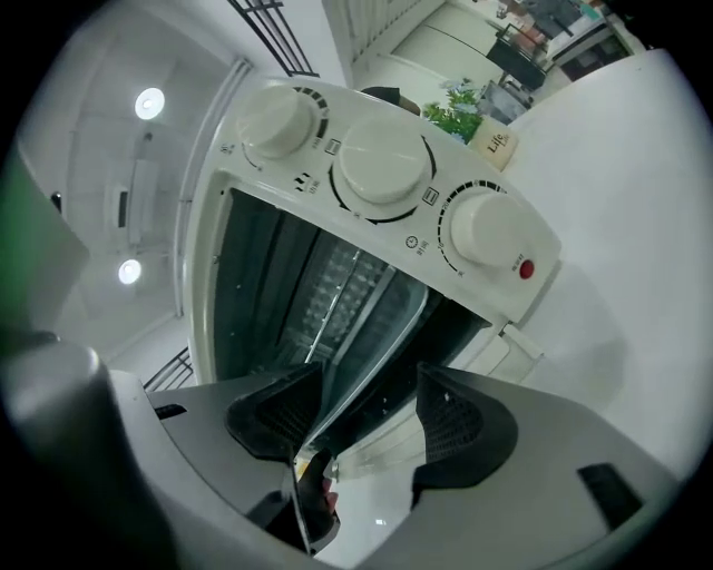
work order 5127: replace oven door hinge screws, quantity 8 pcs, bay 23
Input: Give me the direct distance from the spot at [500, 163] to the rack at [334, 284].
Output: approx. 39.4 cm
Input: please estimate depth for the spot at [330, 375]
Output: approx. 33.7 cm
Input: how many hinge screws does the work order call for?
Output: it calls for 8 pcs of hinge screws.
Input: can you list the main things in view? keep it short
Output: toaster oven, gripper jaws, potted plant, ceiling lights, white table
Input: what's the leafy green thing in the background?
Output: a potted plant
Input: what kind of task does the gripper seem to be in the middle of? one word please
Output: cooking
